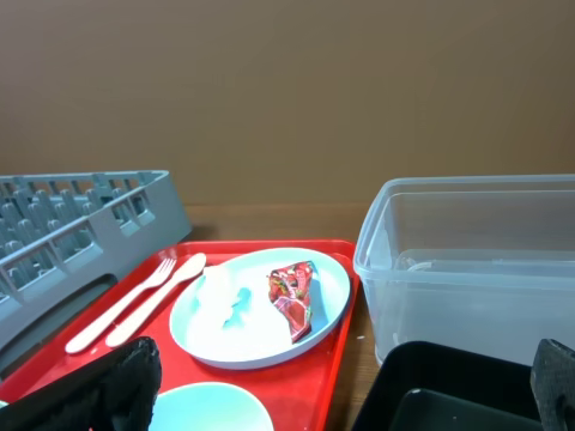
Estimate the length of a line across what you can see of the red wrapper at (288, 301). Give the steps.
Physical span ≈ 3.9 cm
Opposite edges: (272, 301), (309, 301)
Span in pixels = 309 - 272 = 37 px
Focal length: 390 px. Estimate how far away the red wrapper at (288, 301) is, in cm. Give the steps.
Distance = focal length × physical span / span in pixels = 390 × 3.9 / 37 = 41.1 cm
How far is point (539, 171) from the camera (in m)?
0.56
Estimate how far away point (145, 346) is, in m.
0.09
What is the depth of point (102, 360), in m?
0.08
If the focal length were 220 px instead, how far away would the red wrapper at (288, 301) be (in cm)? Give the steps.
Distance = focal length × physical span / span in pixels = 220 × 3.9 / 37 = 23.2 cm
